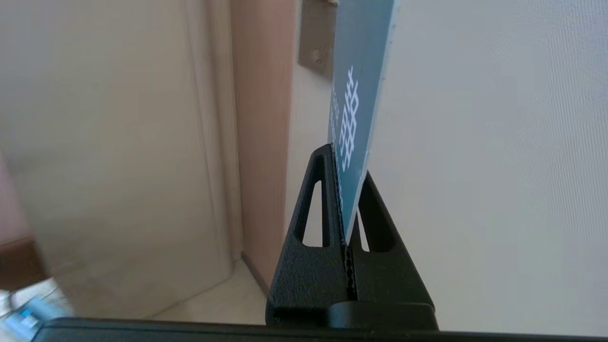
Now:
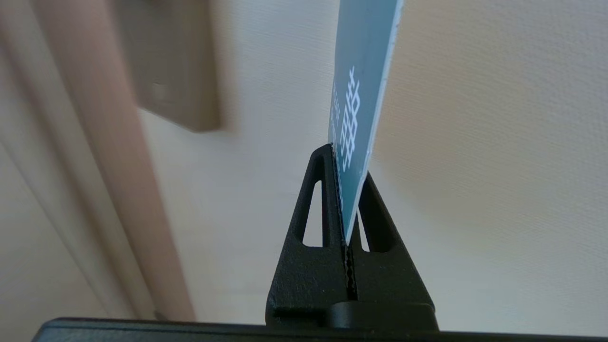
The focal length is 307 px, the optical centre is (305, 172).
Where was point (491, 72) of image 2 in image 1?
[493, 40]
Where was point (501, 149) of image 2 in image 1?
[497, 81]
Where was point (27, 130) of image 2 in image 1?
[206, 84]
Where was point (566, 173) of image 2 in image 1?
[526, 92]
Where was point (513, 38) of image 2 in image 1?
[503, 24]
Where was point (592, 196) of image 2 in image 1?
[537, 105]
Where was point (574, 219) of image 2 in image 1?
[530, 119]
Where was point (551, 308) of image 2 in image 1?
[520, 180]
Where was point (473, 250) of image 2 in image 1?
[481, 146]
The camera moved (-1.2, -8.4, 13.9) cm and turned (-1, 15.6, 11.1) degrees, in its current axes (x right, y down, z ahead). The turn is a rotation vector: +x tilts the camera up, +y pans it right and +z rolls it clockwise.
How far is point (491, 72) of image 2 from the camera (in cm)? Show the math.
In image 1: (493, 40)
Lens distortion: small
Without the rotation = (493, 40) rotated by (1, -15.6, -11.1) degrees = (368, 25)
Disparity in x = 368 - 491 = -123 px
Pixels from centre = 368 - 305 = 63 px
Depth = (focal length × move right - pixels from centre × move ahead) / disparity = (307 × (-1.2) - 63 × 13.9) / (-123) = (-368.4 - 875.7) / (-123) = -1244.1 / (-123) = 10.1 cm
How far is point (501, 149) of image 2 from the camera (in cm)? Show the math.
In image 1: (497, 81)
Lens distortion: small
Without the rotation = (497, 81) rotated by (1, -15.6, -11.1) degrees = (378, 61)
Disparity in x = 378 - 501 = -123 px
Pixels from centre = 378 - 305 = 73 px
Depth = (focal length × move right - pixels from centre × move ahead) / disparity = (307 × (-1.2) - 73 × 13.9) / (-123) = (-368.4 - 1014.7) / (-123) = -1383.1 / (-123) = 11.2 cm
